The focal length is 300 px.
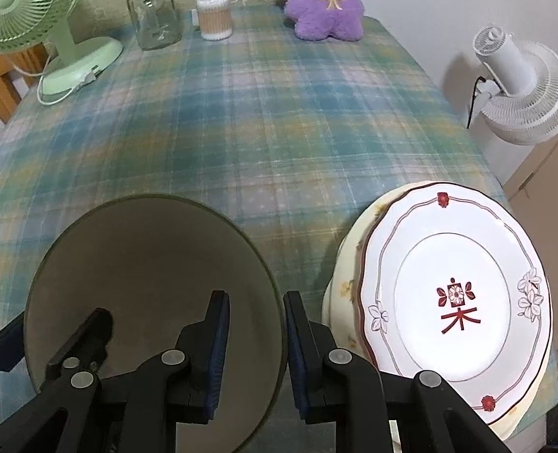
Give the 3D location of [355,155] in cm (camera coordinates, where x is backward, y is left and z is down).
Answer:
(-28.4, -7.7, -7.0)

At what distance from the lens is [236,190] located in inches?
10.20

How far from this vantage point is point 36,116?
32.3 cm

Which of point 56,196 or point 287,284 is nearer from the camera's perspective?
point 287,284

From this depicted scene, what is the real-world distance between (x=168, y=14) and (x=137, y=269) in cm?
42.6

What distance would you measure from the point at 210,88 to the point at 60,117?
22.6cm

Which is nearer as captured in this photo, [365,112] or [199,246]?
[199,246]

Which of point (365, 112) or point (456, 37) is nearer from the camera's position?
point (365, 112)

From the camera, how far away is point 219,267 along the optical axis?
126mm

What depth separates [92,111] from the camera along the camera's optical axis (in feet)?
1.051

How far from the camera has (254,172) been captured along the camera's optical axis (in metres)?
0.269

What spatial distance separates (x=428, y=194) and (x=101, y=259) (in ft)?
0.703

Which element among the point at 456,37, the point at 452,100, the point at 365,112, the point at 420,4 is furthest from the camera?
the point at 452,100

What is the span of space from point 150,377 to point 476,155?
0.384 meters

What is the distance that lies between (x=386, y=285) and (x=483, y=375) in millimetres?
108

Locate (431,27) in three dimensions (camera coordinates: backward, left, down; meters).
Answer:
(-0.519, -0.373, -0.464)

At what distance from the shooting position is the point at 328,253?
0.233 m

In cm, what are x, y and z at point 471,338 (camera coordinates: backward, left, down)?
(-17.3, -14.3, 8.1)

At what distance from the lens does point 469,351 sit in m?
0.169

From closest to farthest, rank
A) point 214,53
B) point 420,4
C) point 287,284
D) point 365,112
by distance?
point 287,284 < point 365,112 < point 214,53 < point 420,4

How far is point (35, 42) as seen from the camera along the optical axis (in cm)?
25.6

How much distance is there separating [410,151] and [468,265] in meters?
0.145

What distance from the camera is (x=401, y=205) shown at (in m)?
0.193
